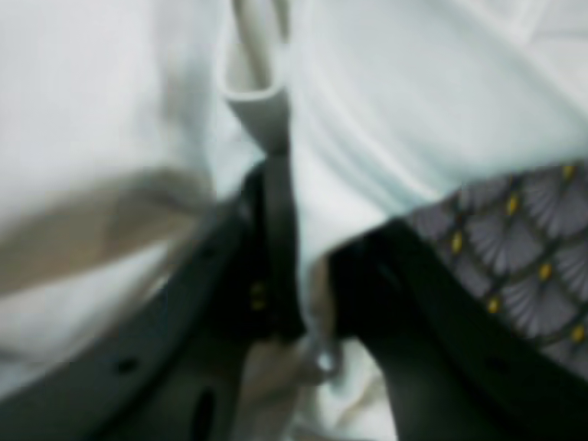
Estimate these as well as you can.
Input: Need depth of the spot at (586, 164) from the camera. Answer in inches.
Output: 6.1
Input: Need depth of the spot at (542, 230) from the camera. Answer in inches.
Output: 6.2
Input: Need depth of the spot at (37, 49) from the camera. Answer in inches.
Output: 4.6
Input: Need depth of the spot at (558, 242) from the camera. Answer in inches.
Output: 6.2
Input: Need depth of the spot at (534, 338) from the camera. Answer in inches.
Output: 6.4
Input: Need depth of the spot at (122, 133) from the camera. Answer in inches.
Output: 4.6
